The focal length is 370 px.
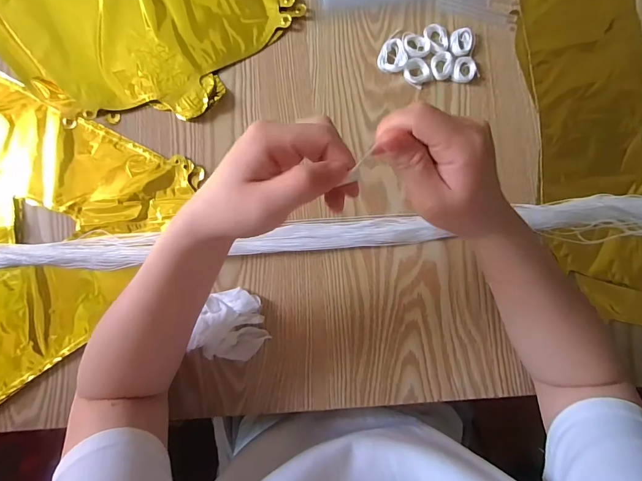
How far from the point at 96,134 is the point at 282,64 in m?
0.21

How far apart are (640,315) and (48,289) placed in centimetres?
63.0

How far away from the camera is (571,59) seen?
406 millimetres

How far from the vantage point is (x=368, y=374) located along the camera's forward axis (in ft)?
1.25

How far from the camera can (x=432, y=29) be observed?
40.7 cm

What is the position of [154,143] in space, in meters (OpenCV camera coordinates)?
(-0.181, -0.106, 0.400)

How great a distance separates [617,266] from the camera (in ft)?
1.29

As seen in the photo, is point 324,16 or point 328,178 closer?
point 328,178

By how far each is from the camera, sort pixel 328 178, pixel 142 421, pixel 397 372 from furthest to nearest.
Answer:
1. pixel 397 372
2. pixel 142 421
3. pixel 328 178

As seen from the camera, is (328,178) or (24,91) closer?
(328,178)

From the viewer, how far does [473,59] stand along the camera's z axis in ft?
1.34

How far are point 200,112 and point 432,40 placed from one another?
0.27 metres

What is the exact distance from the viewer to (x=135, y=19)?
16.16 inches

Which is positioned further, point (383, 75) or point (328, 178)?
point (383, 75)

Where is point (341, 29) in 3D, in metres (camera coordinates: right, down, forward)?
(0.023, -0.238, 0.413)

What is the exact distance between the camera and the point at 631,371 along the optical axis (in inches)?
15.27

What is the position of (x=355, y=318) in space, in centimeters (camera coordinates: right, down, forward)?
(3.6, 8.3, 38.8)

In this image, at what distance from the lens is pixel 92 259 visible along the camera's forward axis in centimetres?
37.8

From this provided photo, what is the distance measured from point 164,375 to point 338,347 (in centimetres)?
16.9

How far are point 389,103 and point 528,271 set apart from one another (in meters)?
0.23

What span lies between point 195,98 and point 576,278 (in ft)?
1.49

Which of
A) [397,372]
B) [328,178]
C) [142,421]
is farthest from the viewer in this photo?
[397,372]

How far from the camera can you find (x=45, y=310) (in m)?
0.39
